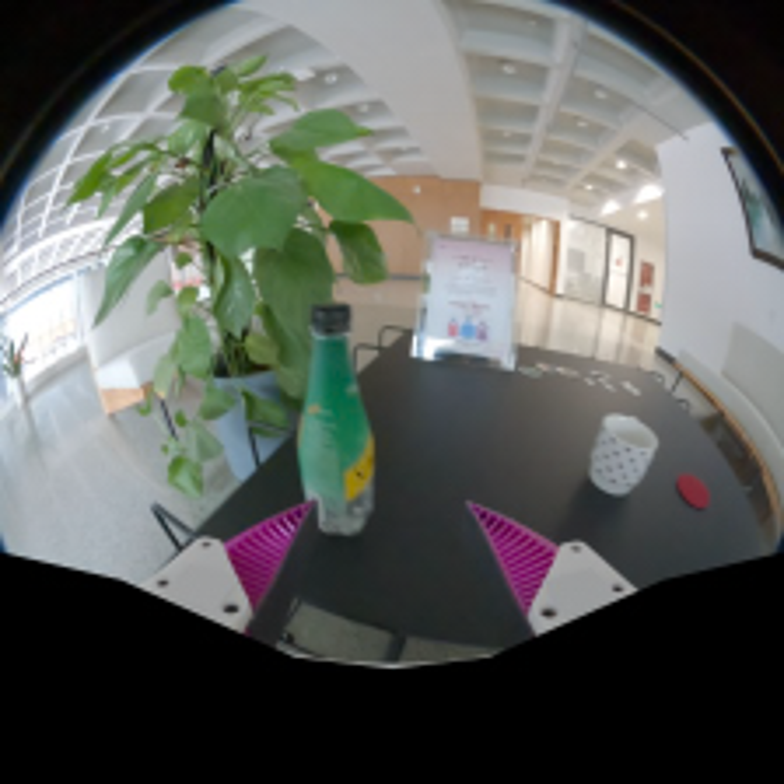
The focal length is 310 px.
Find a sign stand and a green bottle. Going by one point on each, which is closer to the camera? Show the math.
Sign stand: at (467, 302), depth ~ 71.6 cm
Green bottle: at (337, 428), depth ~ 22.3 cm
Comparison: 22.3 < 71.6
Closer: green bottle
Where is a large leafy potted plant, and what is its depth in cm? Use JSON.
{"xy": [232, 246], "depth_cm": 35.5}
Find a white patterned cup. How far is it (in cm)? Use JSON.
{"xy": [621, 453], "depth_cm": 28.7}
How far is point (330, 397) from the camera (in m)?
0.219
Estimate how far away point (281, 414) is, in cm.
62.1
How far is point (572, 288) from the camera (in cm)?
669.3
